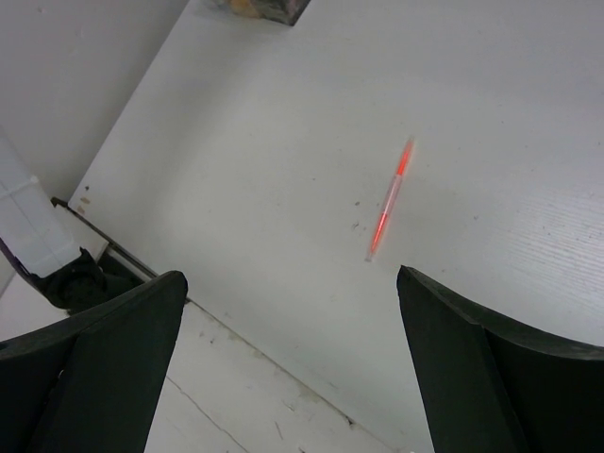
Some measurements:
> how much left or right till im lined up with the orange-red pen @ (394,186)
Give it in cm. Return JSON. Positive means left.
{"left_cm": -11.0}
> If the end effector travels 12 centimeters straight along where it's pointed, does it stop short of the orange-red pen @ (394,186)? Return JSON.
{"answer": true}
